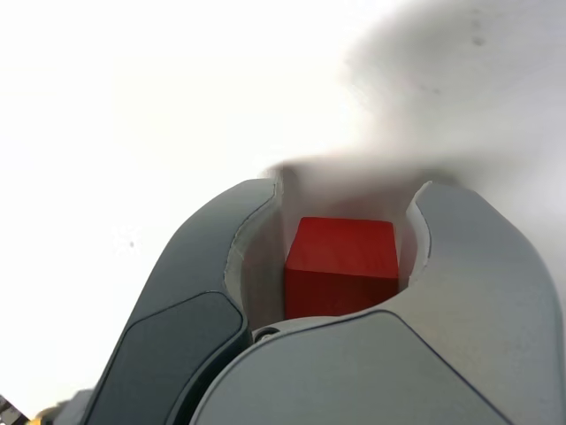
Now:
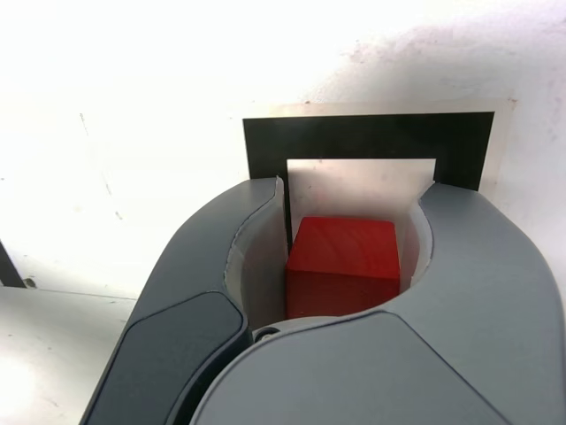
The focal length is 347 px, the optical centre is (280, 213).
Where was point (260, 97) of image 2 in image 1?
out of view
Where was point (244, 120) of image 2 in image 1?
out of view
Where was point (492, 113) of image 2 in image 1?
out of view
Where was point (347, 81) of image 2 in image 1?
out of view
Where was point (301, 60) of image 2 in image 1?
out of view
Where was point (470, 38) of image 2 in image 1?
out of view
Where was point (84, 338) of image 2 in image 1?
out of view
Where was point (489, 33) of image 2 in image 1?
out of view
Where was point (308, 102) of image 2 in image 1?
out of view
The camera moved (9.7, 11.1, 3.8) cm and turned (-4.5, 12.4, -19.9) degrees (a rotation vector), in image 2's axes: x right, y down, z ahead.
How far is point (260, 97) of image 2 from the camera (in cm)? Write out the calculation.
Match in image 1: out of view, so can't triangulate
Depth by eye ~ 14.2 cm
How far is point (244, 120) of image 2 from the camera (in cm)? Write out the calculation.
Match in image 1: out of view, so can't triangulate
Depth by eye ~ 14.8 cm
